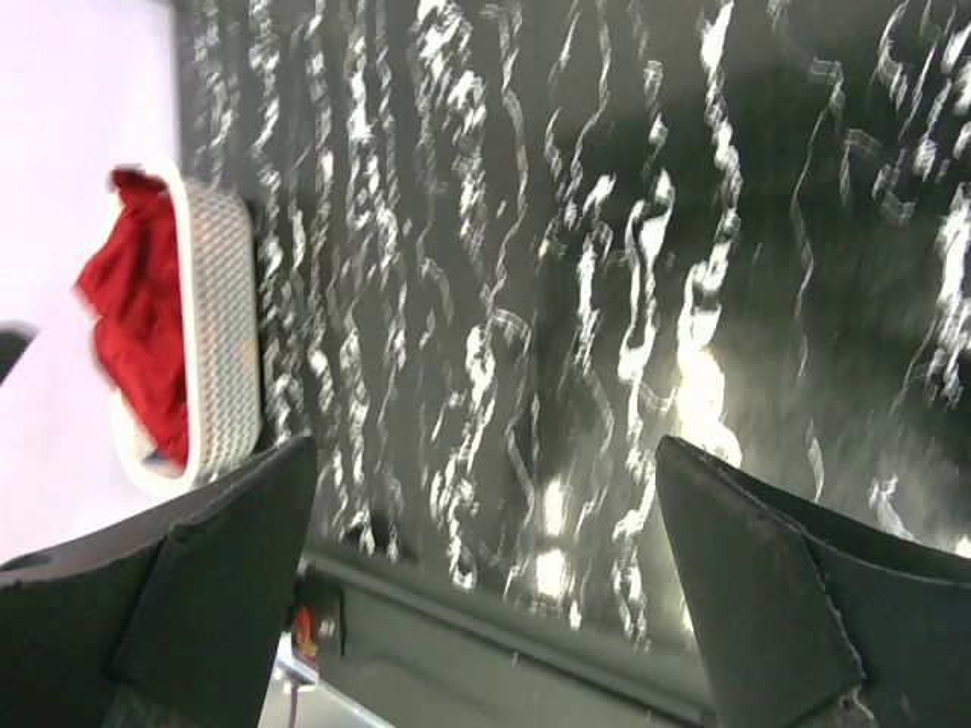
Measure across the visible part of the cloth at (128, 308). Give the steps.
Actual size ~ 27.8 cm
Edge pixels: (120, 170), (136, 418)
Apparent size = sqrt((136 - 120)**2 + (418 - 170)**2) = 249 px
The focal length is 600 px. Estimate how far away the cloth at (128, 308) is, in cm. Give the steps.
Distance from the camera = focal length * actual size / apparent size = 600 * 27.8 / 249 = 67.0 cm
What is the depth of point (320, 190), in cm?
57.5
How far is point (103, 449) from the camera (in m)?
0.781
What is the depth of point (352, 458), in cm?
56.7
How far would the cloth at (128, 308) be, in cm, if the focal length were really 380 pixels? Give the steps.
Distance from the camera = focal length * actual size / apparent size = 380 * 27.8 / 249 = 42.4 cm
